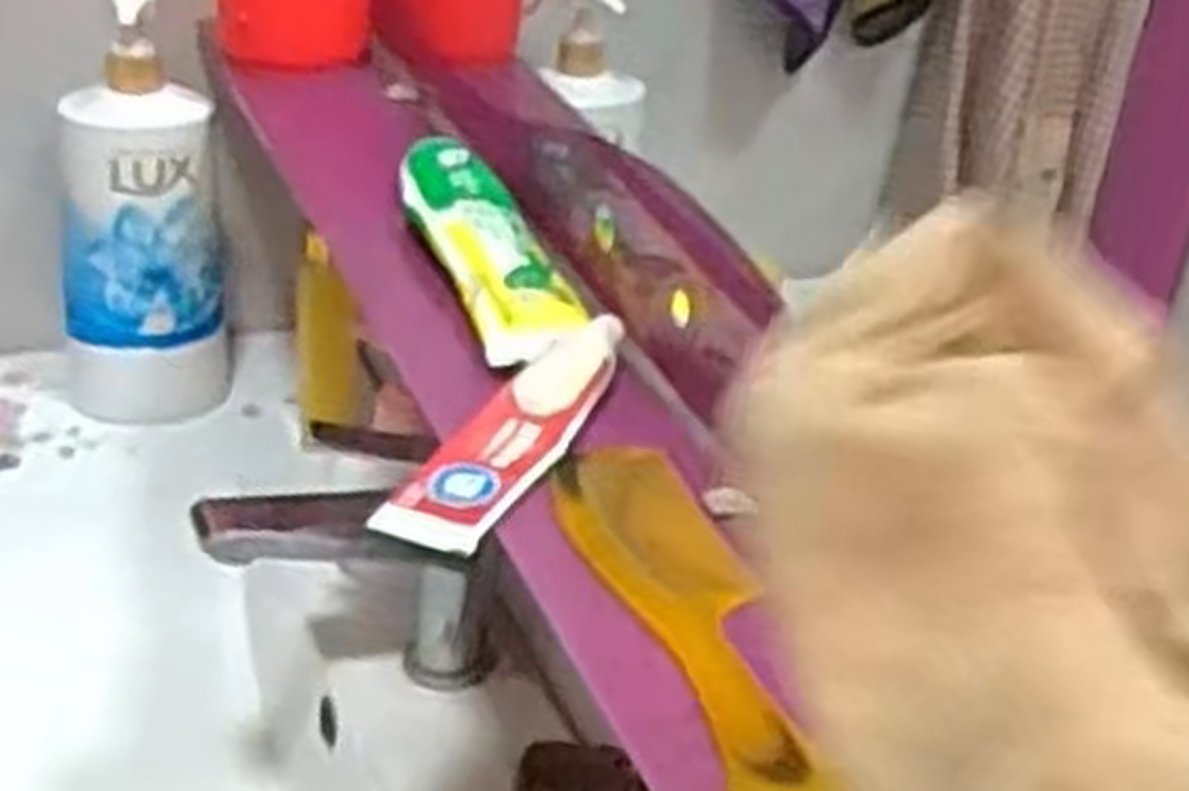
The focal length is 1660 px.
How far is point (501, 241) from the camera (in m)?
0.749
